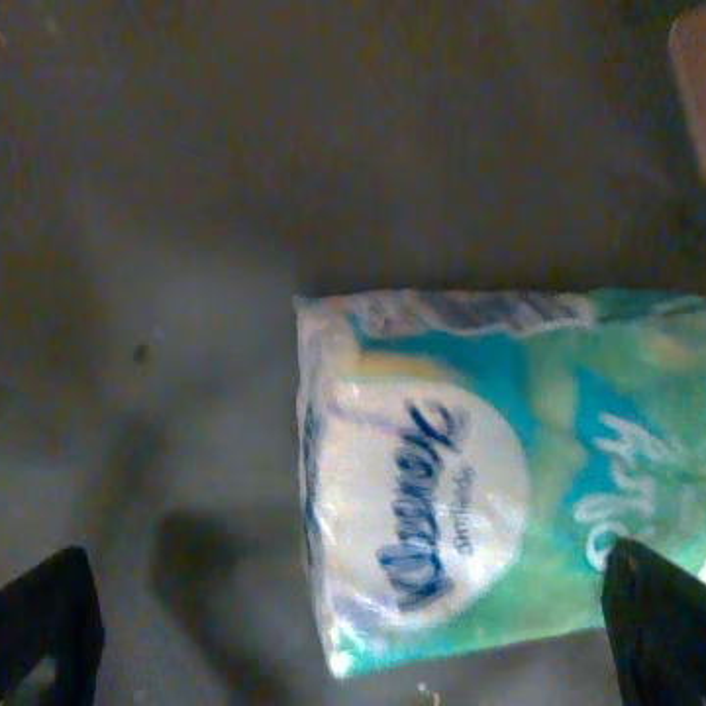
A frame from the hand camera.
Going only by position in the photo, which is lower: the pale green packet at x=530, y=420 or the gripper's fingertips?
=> the gripper's fingertips
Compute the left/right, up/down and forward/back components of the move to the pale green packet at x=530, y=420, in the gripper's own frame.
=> 26 mm right, 24 mm up and 6 mm forward
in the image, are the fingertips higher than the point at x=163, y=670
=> yes
